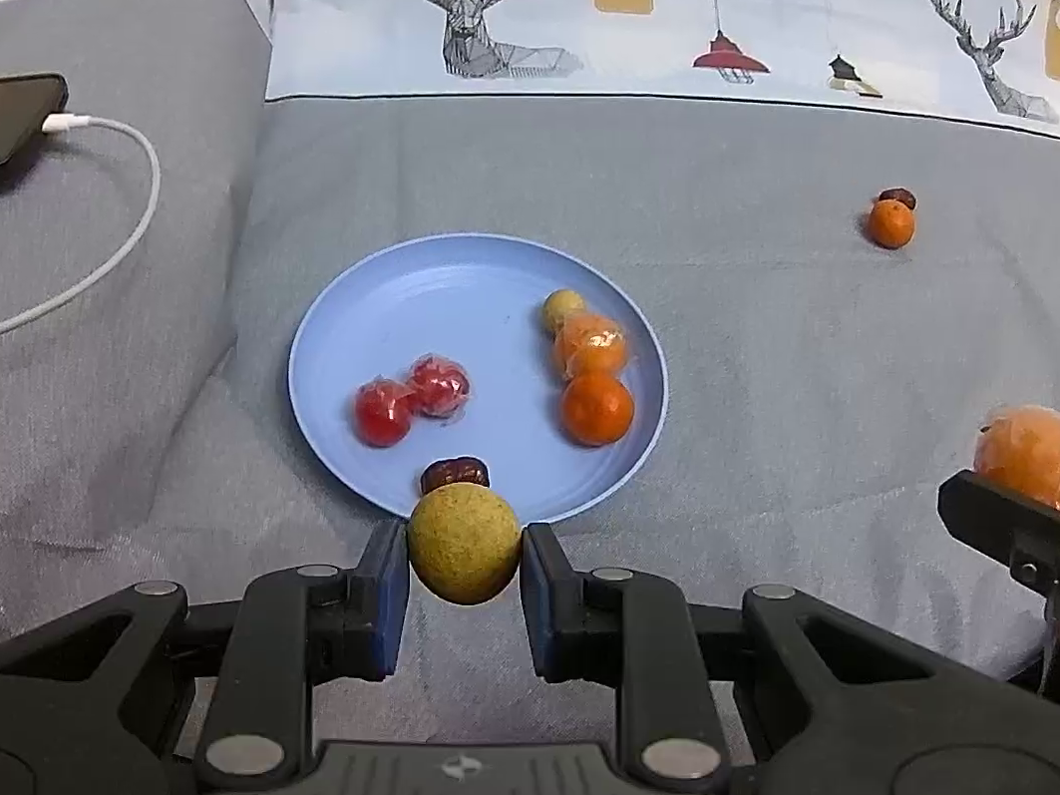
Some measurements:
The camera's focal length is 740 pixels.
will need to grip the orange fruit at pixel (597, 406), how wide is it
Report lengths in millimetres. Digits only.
38

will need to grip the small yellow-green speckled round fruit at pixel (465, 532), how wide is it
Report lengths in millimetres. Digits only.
21

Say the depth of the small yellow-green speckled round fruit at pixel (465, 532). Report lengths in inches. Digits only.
5.4

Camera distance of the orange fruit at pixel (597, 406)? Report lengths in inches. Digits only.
14.6

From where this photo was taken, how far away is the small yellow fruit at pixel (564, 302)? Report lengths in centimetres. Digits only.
42.2

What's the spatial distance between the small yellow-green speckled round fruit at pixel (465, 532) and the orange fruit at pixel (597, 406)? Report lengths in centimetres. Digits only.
24.3

